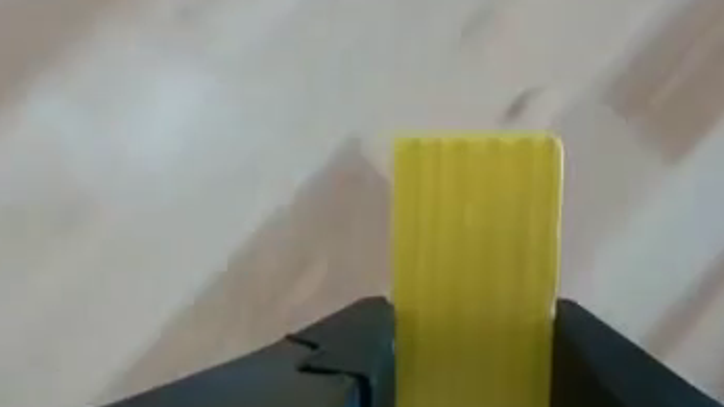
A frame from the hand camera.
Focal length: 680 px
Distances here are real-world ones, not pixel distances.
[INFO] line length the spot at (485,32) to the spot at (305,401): 18cm
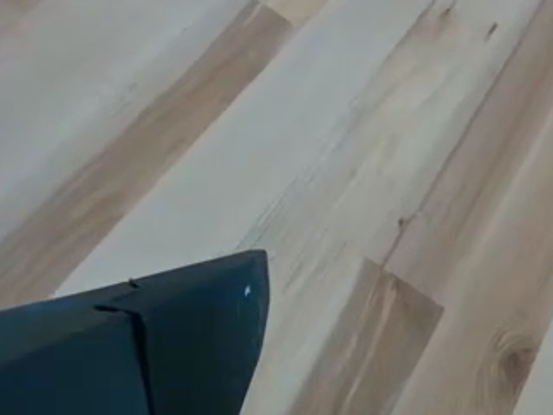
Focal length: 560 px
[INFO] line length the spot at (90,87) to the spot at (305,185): 11cm
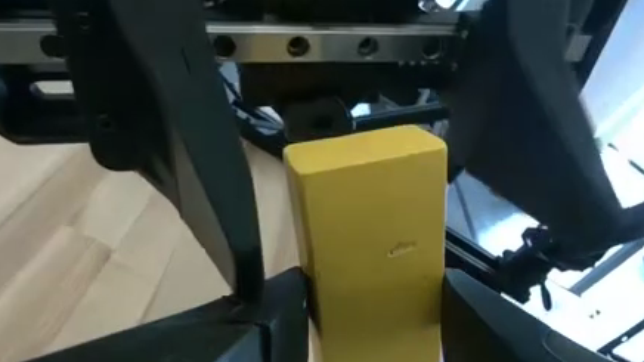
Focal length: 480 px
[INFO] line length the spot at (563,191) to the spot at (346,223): 5cm
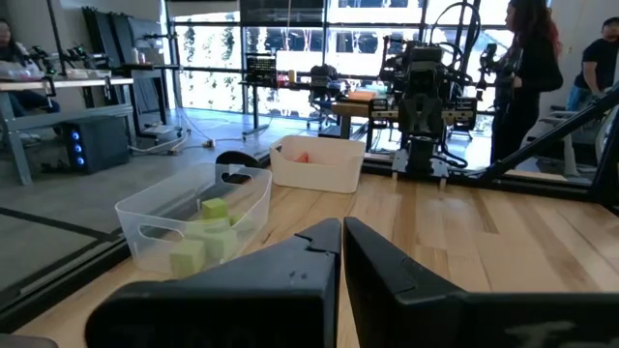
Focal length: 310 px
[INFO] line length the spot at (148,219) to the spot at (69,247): 207cm
